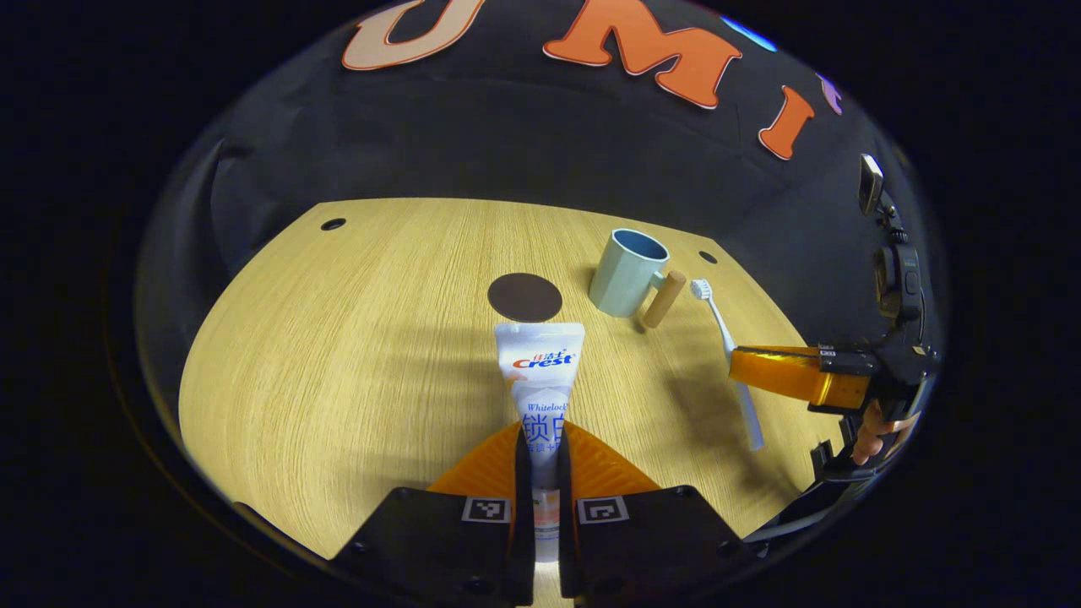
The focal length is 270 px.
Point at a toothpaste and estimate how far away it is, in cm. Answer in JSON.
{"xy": [540, 379], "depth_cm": 12.7}
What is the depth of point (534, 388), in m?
0.127
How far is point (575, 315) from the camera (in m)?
0.333
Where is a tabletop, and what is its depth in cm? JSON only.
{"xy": [355, 338], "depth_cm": 24.0}
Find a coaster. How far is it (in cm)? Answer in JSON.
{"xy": [524, 297], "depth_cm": 33.6}
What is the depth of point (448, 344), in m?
0.265
